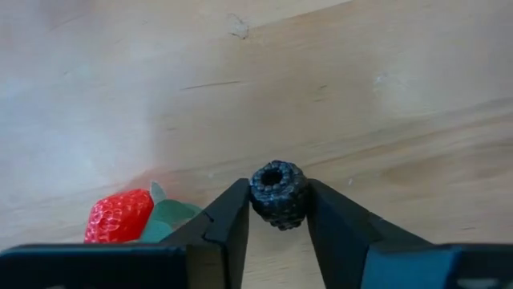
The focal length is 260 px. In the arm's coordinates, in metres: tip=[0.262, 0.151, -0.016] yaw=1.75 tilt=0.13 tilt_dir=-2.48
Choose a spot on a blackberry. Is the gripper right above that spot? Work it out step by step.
Blackberry: at (278, 195)
Spot straight below the gripper: (282, 192)
Error right in the image ~ -0.002 m
Error up in the image ~ 0.006 m
Image right, in the arm's axes = (cos(yaw), sin(yaw)) = (cos(1.75), sin(1.75)) = (-0.178, 0.984)
Image up, in the arm's axes = (-sin(yaw), cos(yaw)) = (-0.984, -0.178)
Move = error right * image right + error up * image up = -0.002 * (-0.178, 0.984) + 0.006 * (-0.984, -0.178) = (-0.006, -0.003) m
Target = tip + move = (0.262, 0.151) + (-0.006, -0.003) = (0.256, 0.148) m
Distance to move = sqrt((-0.006)**2 + (-0.003)**2) = 0.007 m
Lined up (within 0.02 m)? 0.007 < 0.02, so yes
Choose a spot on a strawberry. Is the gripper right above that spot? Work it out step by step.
Strawberry: at (119, 216)
Spot straight below the gripper: (282, 192)
Error right in the image ~ -0.062 m
Error up in the image ~ -0.003 m
Image right, in the arm's axes = (cos(yaw), sin(yaw)) = (cos(1.75), sin(1.75)) = (-0.178, 0.984)
Image up, in the arm's axes = (-sin(yaw), cos(yaw)) = (-0.984, -0.178)
Move = error right * image right + error up * image up = -0.062 * (-0.178, 0.984) + (-0.003) * (-0.984, -0.178) = (0.014, -0.060) m
Target = tip + move = (0.262, 0.151) + (0.014, -0.060) = (0.276, 0.091) m
Distance to move = sqrt(0.014**2 + (-0.060)**2) = 0.062 m
Lined up (within 0.02 m)? 0.062 >= 0.02, so no
